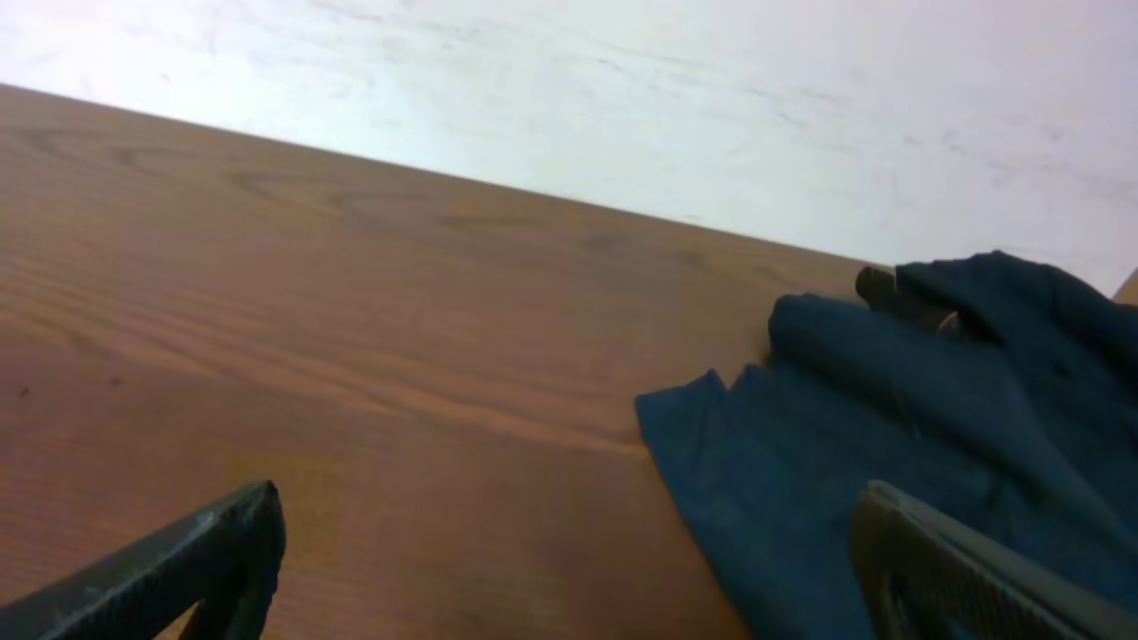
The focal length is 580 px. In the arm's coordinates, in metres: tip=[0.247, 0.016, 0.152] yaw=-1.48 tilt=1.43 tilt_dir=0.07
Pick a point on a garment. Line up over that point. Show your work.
Garment: pixel (978, 415)
Spot straight below the gripper: below the image
Offset right in the image ~ 0.241 m
Offset up in the image ~ 0.174 m
Image right, in the arm's axes = (cos(yaw), sin(yaw)) = (cos(-1.48), sin(-1.48)) = (0.091, -0.996)
Image up, in the arm's axes = (-sin(yaw), cos(yaw)) = (0.996, 0.091)
Move = offset right * image right + offset up * image up = 0.241 * (0.091, -0.996) + 0.174 * (0.996, 0.091) = (0.195, -0.224) m
Goal = tip + move = (0.247, 0.016) + (0.195, -0.224) = (0.442, -0.208) m
Distance to move = sqrt(0.195**2 + (-0.224)**2) = 0.297 m
Already lined up (within 0.02 m)? 0.297 >= 0.02, so no
